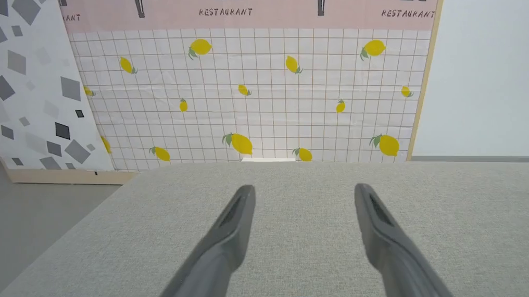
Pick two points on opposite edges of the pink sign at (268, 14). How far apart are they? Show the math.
Physical size ≈ 123.6 cm
Opposite edges: (62, 14), (434, 14)
Size in the image = 434 - 62 = 372 px
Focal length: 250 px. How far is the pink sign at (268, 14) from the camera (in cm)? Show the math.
Distance = focal length · physical size / size in the image = 250 · 123.6 / 372 = 83.1 cm
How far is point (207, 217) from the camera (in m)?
0.350
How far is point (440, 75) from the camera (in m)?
1.047
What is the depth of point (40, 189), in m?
1.144
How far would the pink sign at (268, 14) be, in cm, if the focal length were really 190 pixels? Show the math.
Distance = focal length · physical size / size in the image = 190 · 123.6 / 372 = 63.1 cm
